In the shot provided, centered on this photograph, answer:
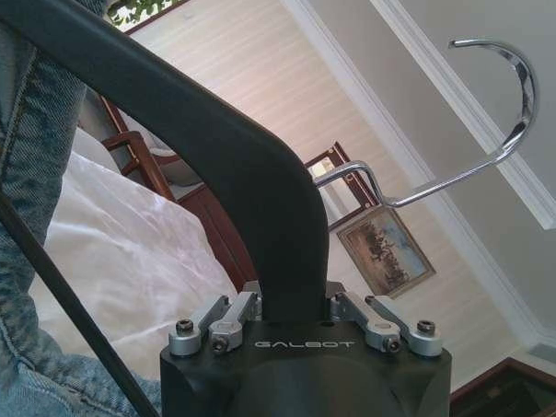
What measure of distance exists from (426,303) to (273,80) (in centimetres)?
275.7

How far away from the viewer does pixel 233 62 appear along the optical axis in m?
3.934

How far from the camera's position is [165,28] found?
4032 millimetres

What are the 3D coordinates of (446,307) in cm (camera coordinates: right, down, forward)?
(161.4, 95.2, 344.6)

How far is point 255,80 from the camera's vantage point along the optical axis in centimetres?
389.0

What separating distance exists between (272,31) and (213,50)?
27.29 inches

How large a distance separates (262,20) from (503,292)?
374.4cm

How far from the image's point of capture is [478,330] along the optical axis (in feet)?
11.160

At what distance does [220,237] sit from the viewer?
3175 mm

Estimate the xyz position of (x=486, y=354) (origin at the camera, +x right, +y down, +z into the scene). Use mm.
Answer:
(1952, 1373, 3368)

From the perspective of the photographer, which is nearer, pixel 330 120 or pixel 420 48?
pixel 420 48

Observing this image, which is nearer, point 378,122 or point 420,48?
point 420,48

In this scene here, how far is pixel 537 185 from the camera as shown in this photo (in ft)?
8.223

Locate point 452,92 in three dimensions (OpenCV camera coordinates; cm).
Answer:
(128.2, -85.4, 264.1)

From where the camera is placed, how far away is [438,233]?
11.653ft

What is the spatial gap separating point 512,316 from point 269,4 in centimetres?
408.2

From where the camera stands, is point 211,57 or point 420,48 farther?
point 211,57

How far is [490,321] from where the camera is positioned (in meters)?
3.408

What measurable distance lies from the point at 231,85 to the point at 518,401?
13.215 feet

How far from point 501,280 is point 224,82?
3426mm

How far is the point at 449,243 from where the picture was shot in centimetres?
353.0
